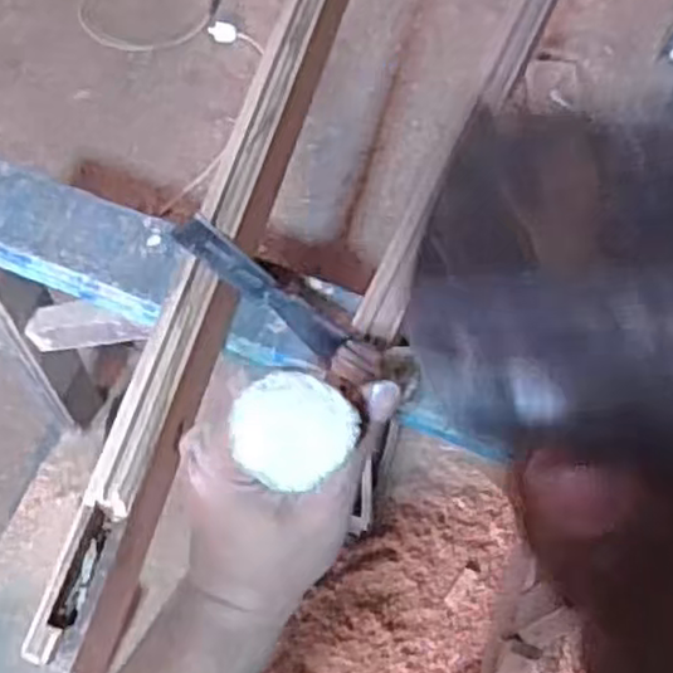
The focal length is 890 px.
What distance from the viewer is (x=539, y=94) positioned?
1762 mm

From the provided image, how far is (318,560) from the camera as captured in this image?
0.402 metres

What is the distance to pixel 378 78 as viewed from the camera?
1732mm

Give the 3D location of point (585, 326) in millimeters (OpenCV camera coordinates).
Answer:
(32, -1, 114)

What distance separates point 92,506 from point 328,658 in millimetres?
862

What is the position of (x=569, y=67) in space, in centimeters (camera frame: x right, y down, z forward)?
(45.5, -52.5, 174.9)

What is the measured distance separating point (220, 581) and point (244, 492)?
0.144ft

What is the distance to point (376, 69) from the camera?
174.1cm

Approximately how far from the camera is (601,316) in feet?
0.366

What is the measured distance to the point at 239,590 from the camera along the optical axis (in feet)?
1.295

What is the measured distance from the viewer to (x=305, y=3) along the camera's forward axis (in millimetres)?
712

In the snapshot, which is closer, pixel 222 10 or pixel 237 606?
pixel 237 606

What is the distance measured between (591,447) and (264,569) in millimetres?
272

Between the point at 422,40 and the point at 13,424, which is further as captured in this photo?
the point at 422,40

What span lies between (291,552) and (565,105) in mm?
1495

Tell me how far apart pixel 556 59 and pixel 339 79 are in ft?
1.415

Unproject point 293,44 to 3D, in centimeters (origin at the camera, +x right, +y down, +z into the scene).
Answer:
(-3.3, -22.8, 70.1)

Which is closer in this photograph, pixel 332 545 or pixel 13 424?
pixel 332 545

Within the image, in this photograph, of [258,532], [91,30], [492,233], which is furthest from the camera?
[91,30]

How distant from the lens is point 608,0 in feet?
6.026

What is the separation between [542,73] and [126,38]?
812mm

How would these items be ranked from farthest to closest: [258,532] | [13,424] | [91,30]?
[91,30]
[13,424]
[258,532]

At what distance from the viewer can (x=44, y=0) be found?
179.6cm
